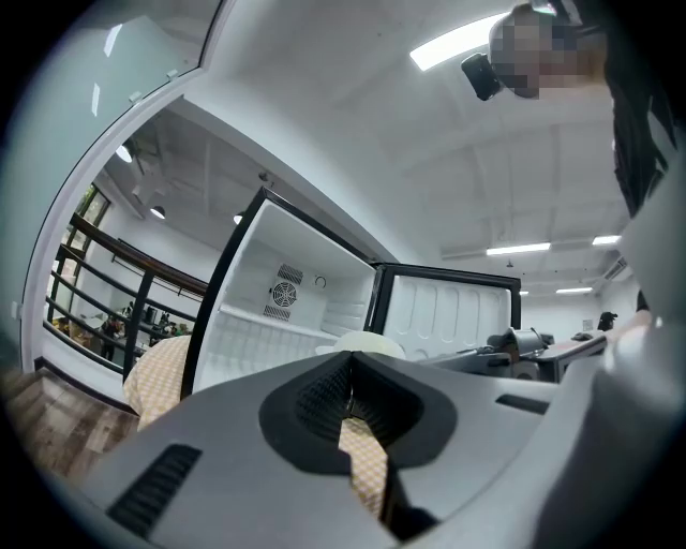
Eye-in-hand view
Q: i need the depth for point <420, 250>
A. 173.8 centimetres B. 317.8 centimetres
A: B.
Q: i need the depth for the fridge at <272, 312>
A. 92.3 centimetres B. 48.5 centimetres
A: B.
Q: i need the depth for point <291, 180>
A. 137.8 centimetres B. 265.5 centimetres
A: A.
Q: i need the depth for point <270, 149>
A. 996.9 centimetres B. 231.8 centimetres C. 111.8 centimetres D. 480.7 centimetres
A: C.
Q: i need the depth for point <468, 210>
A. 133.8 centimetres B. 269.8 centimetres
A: B.
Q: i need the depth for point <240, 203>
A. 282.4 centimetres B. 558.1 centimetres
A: A.
